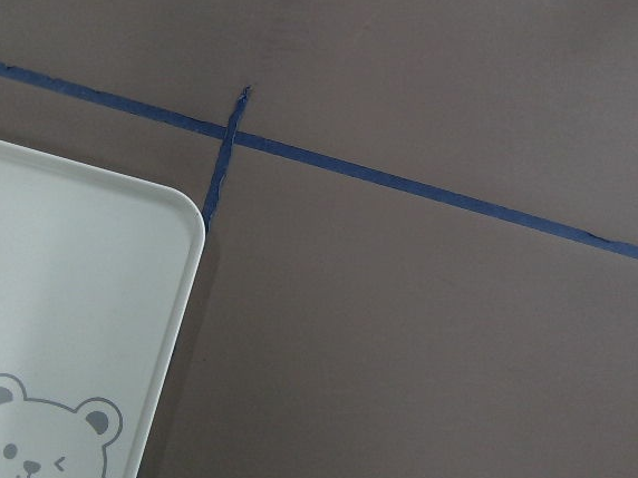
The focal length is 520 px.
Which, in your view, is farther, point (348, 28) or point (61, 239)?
point (348, 28)

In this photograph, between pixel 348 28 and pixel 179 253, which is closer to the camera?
pixel 179 253

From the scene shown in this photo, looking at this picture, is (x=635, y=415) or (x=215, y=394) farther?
(x=635, y=415)

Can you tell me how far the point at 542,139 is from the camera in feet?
1.349

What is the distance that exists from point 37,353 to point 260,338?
156 millimetres

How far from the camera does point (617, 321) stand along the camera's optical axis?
0.407 m

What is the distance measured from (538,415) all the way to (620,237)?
0.155 meters

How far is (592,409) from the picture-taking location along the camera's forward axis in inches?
15.74

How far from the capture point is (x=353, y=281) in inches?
15.32

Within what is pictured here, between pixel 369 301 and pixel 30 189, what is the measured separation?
0.844 feet

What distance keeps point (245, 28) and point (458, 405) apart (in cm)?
32.7

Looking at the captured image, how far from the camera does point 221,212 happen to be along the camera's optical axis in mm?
383

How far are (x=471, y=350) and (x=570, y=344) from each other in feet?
0.263

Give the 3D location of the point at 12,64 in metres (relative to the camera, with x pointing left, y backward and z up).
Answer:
(0.221, -0.376, 0.127)

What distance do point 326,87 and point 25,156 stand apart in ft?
0.732

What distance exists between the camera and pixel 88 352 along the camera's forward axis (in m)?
0.365

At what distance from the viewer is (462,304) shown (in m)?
0.396

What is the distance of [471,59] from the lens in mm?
410

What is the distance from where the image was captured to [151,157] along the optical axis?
38.1cm

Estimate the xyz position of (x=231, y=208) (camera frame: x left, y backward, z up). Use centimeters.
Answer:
(6.5, -38.4, 2.2)

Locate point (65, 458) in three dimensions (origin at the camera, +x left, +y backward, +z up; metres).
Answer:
(0.177, -0.358, -0.154)
